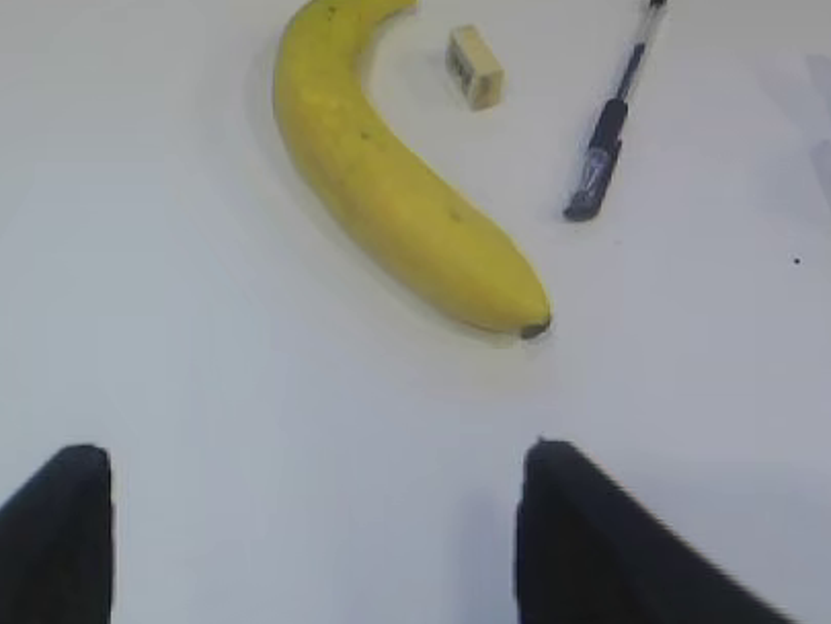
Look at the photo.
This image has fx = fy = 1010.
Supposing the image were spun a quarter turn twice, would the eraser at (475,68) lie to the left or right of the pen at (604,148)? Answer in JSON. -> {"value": "right"}
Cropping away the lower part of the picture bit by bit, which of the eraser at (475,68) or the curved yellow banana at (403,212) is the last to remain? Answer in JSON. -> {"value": "the eraser"}
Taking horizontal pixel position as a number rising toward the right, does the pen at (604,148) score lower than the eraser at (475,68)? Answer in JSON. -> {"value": "no"}
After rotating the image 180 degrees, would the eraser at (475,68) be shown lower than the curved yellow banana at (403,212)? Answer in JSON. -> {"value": "yes"}
